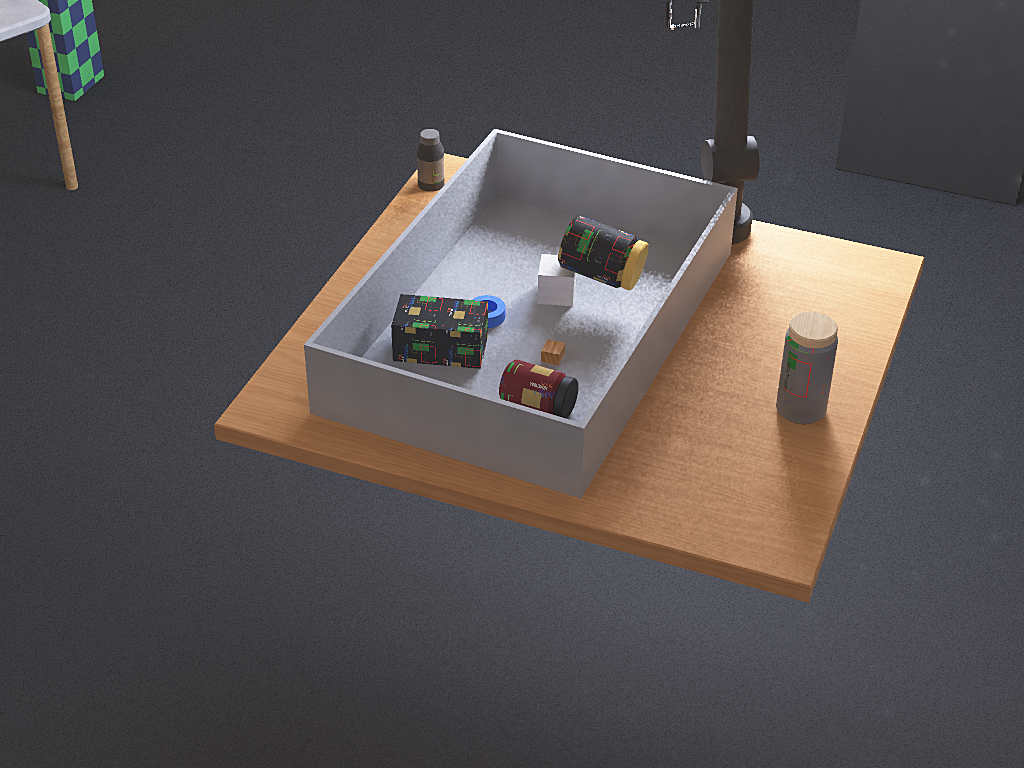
**Question:** The jar at (539, 388) and the box at (440, 331): distance? Use meters. Roughly is fine. Number only.
**Answer:** 0.2

**Question:** Let me know the depth of the cube at (555, 282). Use meters. Roughly is fine. Number only.
**Answer:** 2.5

**Question:** The jar at (539, 388) is how far from the camera? Use meters. Roughly is fine. Number only.
**Answer:** 2.3

**Question:** In three-dimensional space, how far apart are point (582, 325) and point (647, 355)? Use meters. Roughly is fine. Number only.
**Answer:** 0.2

**Question:** Camera-to-point (426, 315) range? Use meters. Roughly is fine. Number only.
**Answer:** 2.4

**Question:** How much is the distance from the cube at (555, 282) to point (182, 576)? Use meters. Roughly is fine. Number only.
**Answer:** 1.0

